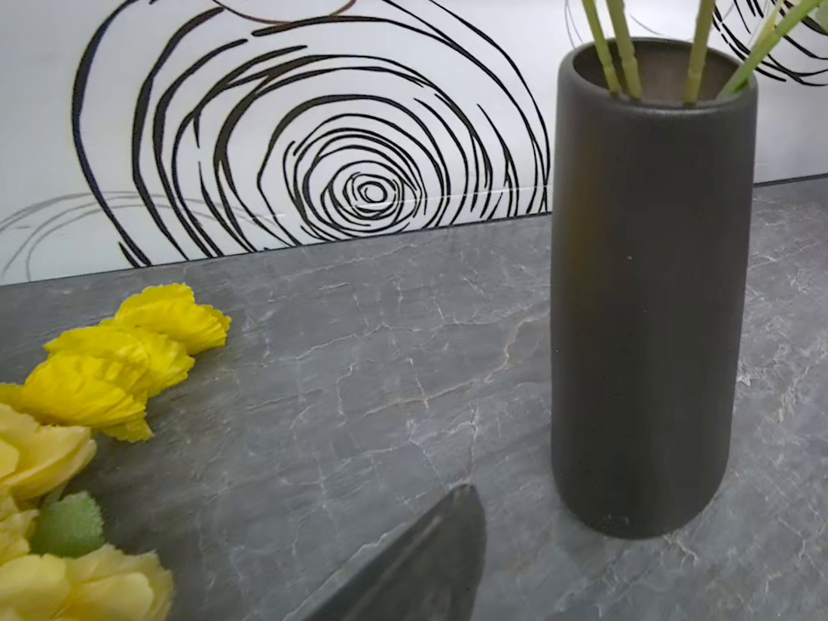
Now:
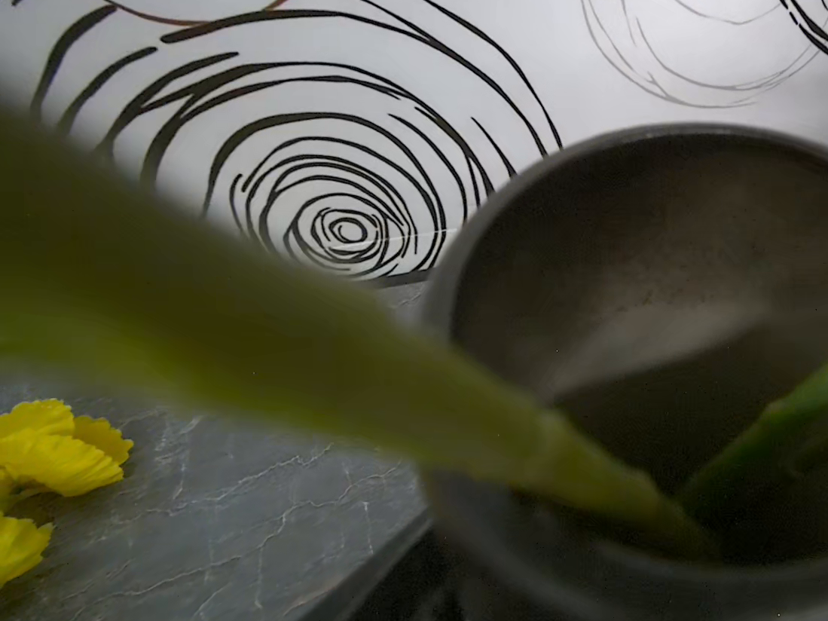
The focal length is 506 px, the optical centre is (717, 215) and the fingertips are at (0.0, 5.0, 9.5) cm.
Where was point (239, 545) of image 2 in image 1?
[320, 382]
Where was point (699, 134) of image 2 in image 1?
[648, 41]
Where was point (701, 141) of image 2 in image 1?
[649, 44]
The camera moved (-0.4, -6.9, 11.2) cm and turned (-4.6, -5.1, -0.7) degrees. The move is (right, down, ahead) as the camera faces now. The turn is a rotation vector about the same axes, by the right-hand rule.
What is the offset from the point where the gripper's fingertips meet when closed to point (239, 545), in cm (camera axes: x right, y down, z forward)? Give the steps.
Same point in image 1: (320, 382)
Lens distortion: small
With the camera's turn undone = (320, 382) rotated by (4.6, 5.1, 0.7) degrees = (394, 325)
Disparity in y = 325 - 545 = -220 px
Pixels from centre = 325 - 215 = 110 px
Depth = (focal length * move down - pixels from centre * move ahead) / disparity = (506 * (-6.9) - 110 * 11.2) / (-220) = (-3491.4 - 1232) / (-220) = -4723.4 / (-220) = 21.5 cm
Right of the camera ≈ -20.4 cm
Down from the camera ≈ 13.1 cm
Offset = (right, down, depth) - fingertips = (-20.4, 13.1, 21.5) - (0.0, 5.0, 9.5) = (-20.4, 8.1, 12.0) cm
Between the fingers? no
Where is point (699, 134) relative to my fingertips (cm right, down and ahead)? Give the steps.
Same point in image 1: (648, 41)
Lens distortion: small, but non-square pixels can throw off triangulation
Depth ≈ 8.9 cm
Right of the camera = (x - centre x) * depth / focal length = (699 - 717) * 8.9 / 506 = -0.3 cm
Down from the camera = (y - centre y) * depth / focal length = (134 - 215) * 8.9 / 506 = -1.4 cm
Offset = (right, down, depth) - fingertips = (-0.3, -1.4, 8.9) - (0.0, 5.0, 9.5) = (-0.3, -6.4, -0.6) cm
Between the fingers? no
